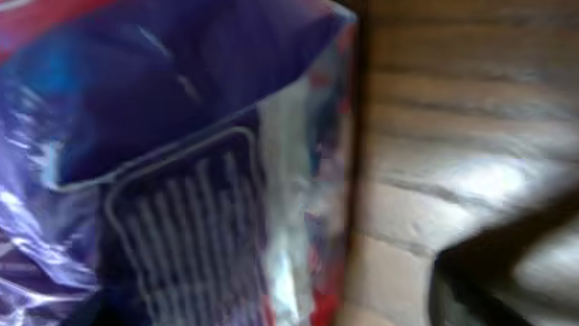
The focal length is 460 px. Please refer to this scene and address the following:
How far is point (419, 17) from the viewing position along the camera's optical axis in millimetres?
72

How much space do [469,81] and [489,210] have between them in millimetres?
24

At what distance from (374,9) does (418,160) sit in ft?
0.093

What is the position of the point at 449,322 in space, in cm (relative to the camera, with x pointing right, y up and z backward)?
(2.8, -2.8, -8.4)

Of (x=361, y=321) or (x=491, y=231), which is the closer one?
(x=491, y=231)

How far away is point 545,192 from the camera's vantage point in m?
0.074

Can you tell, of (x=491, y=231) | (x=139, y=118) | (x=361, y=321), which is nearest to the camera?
(x=139, y=118)

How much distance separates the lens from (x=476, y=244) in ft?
0.283

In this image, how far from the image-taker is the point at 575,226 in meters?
0.073

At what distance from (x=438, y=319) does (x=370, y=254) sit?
0.065ft

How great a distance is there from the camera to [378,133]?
8.7 centimetres

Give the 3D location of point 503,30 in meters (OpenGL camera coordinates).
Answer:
(0.030, 0.019, -0.066)

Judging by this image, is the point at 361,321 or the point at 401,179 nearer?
the point at 401,179

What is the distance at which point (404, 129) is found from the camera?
0.083 m

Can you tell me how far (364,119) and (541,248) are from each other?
0.037m

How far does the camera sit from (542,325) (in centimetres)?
8.6

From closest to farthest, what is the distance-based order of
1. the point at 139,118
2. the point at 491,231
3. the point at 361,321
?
the point at 139,118, the point at 491,231, the point at 361,321

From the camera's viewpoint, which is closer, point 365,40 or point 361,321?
point 365,40

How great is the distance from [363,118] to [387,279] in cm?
3.9

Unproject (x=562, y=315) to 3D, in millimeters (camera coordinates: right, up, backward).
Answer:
(47, -26, -82)

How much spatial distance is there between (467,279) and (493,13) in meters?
0.047

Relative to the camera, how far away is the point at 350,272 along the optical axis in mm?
111

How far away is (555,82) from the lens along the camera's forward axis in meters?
0.065
